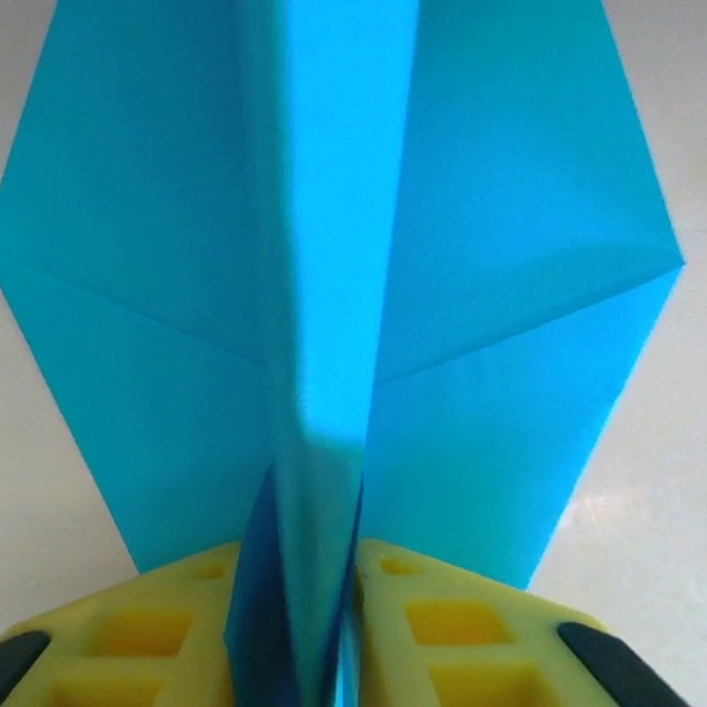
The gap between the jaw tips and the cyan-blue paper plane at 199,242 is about 0.05 m.
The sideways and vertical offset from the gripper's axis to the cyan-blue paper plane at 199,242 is 0.02 m to the left and 0.05 m up.
